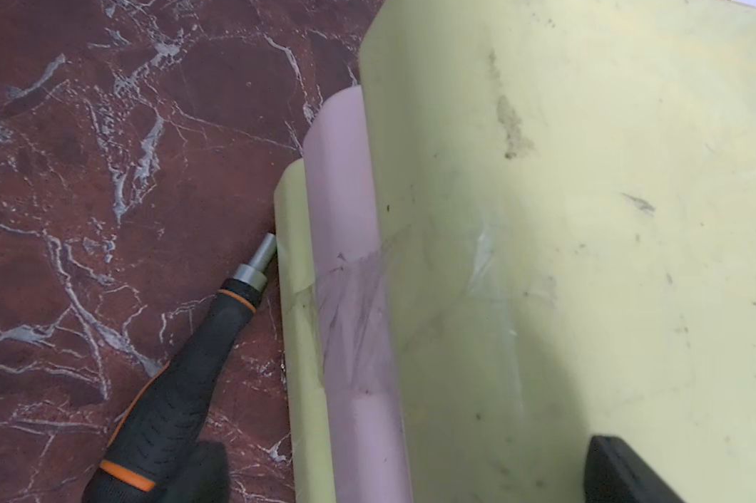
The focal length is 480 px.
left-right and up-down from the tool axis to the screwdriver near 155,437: left by 11.8 centimeters, down by 11.5 centimeters
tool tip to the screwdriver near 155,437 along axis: 9.2 centimeters
